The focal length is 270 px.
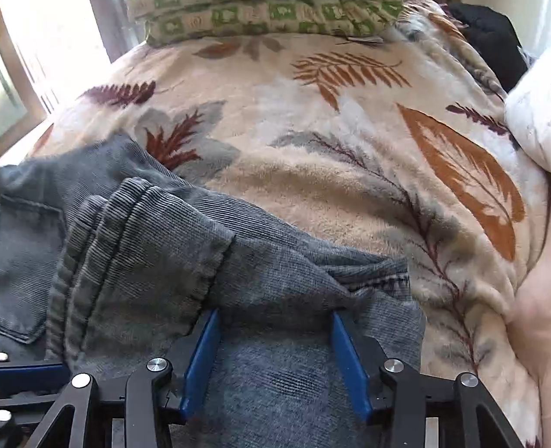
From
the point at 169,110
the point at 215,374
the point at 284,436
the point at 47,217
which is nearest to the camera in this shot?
the point at 284,436

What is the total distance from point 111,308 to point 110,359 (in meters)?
0.026

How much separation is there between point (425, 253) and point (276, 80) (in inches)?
8.99

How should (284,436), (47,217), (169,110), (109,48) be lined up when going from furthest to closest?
(109,48), (169,110), (47,217), (284,436)

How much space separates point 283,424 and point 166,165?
0.613 feet

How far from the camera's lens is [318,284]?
10.9 centimetres

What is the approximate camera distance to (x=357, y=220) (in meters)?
0.157

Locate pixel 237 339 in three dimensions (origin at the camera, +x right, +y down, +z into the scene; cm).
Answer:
(-1.7, 5.1, 11.1)

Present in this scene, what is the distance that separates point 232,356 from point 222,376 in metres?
0.010

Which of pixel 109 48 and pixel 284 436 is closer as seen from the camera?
pixel 284 436

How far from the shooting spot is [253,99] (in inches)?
9.46

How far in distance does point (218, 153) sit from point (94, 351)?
0.513 ft

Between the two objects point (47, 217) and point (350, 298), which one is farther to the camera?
point (47, 217)

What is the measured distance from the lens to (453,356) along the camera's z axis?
11.0cm

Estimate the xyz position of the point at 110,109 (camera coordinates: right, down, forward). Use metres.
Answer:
(-0.197, -0.143, 0.256)

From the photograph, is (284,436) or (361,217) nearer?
(284,436)

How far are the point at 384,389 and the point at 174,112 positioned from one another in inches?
10.78

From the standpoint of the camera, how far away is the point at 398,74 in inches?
10.97

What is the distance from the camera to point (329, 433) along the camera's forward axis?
79 mm

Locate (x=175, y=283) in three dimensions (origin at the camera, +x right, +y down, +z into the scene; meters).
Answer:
(-0.044, 0.026, 0.110)

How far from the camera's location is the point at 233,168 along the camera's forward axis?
0.182m

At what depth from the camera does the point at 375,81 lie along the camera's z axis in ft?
0.861

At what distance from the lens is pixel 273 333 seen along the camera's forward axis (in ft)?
0.369
